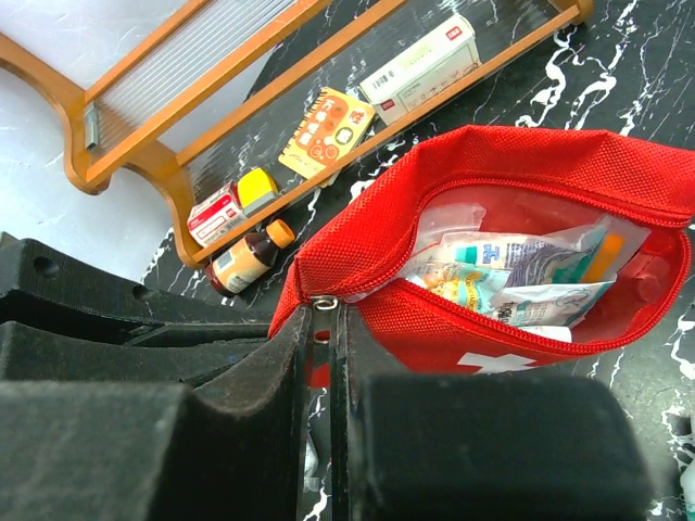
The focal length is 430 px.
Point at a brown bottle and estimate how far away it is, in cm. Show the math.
Position in the image: (252, 255)
Endpoints: (213, 287), (288, 227)
Size in pixels = √((288 - 213)² + (287 - 227)²) = 96 px
True size ≈ 10.2 cm
Depth = focal length × true size / size in pixels = 430 × 10.2 / 96 = 45.7 cm
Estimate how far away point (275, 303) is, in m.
0.46
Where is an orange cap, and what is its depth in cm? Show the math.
Position in the image: (278, 230)
Endpoints: (272, 222), (288, 244)
Size in pixels = √((288 - 272)² + (244 - 222)²) = 27 px
True size ≈ 2.9 cm
Depth = focal length × true size / size in pixels = 430 × 2.9 / 27 = 46.2 cm
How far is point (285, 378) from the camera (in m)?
0.08
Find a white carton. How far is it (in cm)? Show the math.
Position in the image: (442, 56)
Endpoints: (375, 106), (473, 35)
Size in pixels = √((473 - 375)² + (106 - 35)²) = 121 px
True size ≈ 10.8 cm
Depth = focal length × true size / size in pixels = 430 × 10.8 / 121 = 38.4 cm
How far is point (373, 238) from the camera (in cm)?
13.9
